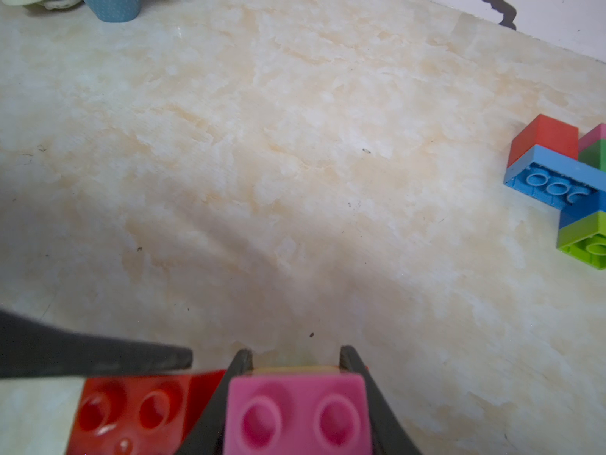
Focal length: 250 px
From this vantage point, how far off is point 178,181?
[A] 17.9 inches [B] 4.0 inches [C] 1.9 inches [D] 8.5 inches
D
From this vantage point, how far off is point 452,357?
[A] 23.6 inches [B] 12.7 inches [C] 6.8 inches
C
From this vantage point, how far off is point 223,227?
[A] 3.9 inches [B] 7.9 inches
B
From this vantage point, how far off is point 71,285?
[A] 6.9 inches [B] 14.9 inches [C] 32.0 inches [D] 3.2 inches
A
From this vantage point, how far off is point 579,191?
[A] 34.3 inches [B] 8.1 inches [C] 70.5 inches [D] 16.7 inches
B
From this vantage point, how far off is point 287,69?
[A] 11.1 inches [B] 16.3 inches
A
